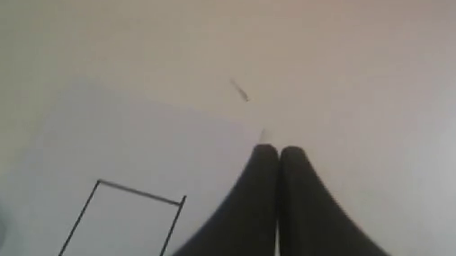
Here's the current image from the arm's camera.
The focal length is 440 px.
Sideways move to line up with the drawn square, please. A rough figure will do. Answer in a sentence.
Answer:
It comes to 6 inches left.
Suppose you drive the end effector forward by 5 inches. Would you still come up short of the drawn square?
Answer:
yes
